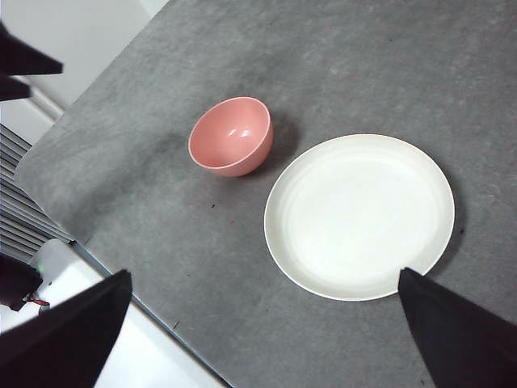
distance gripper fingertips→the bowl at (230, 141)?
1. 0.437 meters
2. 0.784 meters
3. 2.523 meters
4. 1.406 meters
1. 0.437 meters
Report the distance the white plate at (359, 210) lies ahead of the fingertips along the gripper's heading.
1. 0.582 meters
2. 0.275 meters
2. 0.275 meters
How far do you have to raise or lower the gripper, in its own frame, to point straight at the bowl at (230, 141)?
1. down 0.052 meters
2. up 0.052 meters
1. down 0.052 meters
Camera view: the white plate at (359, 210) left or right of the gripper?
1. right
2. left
1. right
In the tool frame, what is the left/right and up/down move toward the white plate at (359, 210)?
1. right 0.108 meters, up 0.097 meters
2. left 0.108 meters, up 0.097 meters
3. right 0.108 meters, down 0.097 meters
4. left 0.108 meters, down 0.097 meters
3. right 0.108 meters, down 0.097 meters
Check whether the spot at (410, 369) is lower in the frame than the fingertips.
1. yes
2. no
1. yes
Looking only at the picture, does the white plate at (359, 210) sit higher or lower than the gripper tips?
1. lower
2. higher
2. higher
